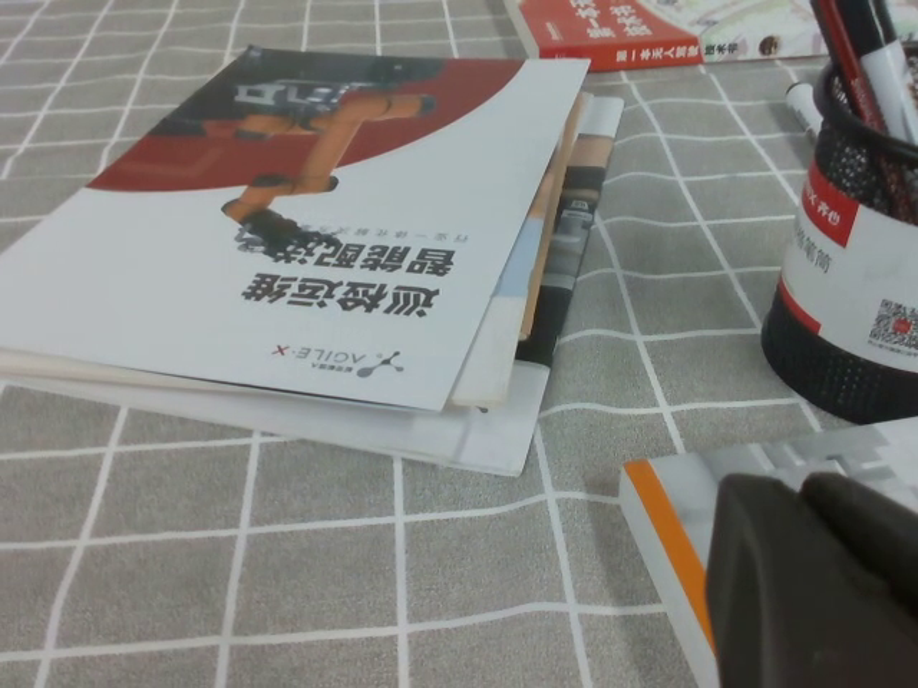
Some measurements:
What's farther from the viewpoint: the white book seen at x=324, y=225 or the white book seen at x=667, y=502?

white book seen at x=324, y=225

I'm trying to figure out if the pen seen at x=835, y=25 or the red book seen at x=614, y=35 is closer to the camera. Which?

pen

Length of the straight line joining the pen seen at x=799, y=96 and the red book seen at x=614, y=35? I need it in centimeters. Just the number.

12

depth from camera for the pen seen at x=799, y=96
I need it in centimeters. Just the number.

46

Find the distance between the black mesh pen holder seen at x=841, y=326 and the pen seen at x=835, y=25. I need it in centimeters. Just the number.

9

